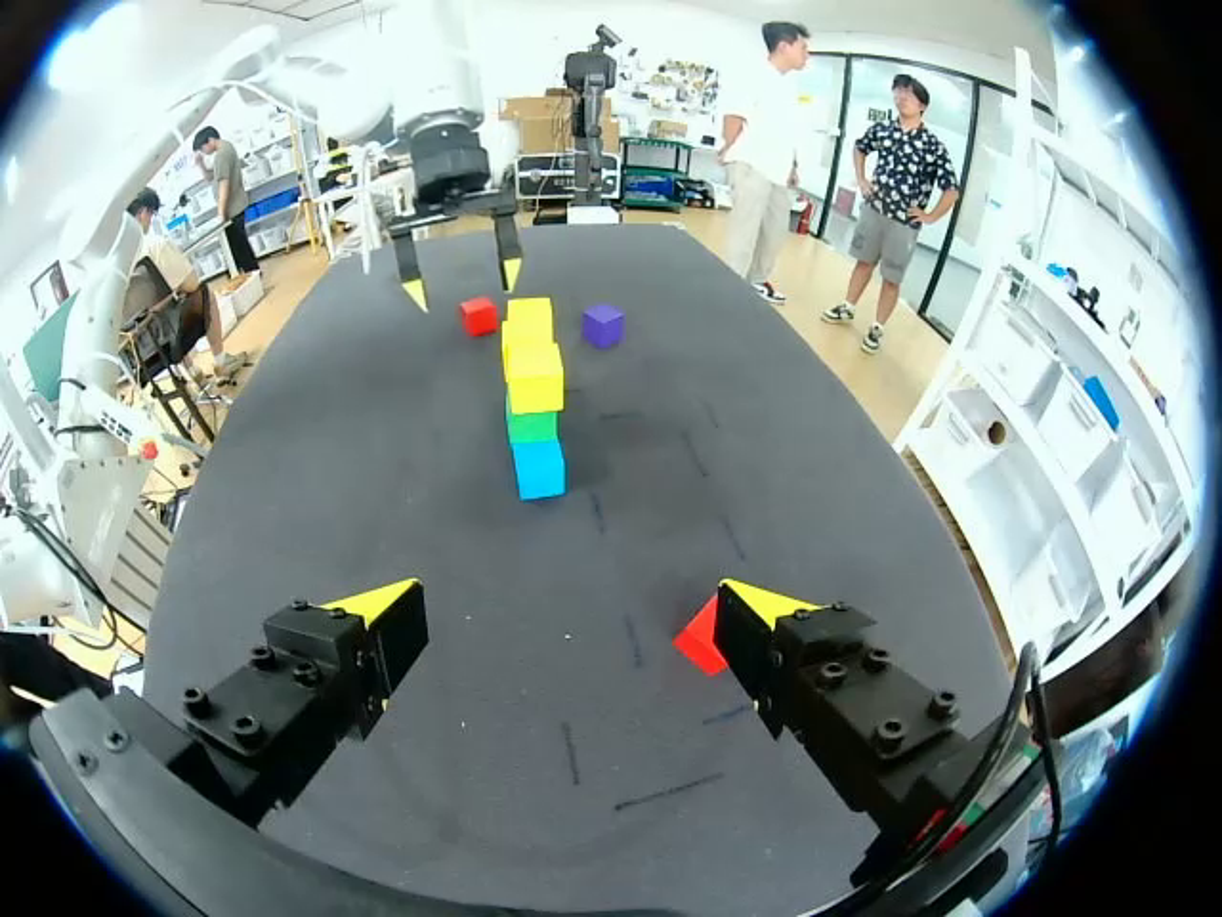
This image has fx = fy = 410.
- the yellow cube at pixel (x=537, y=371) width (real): 3.0 cm
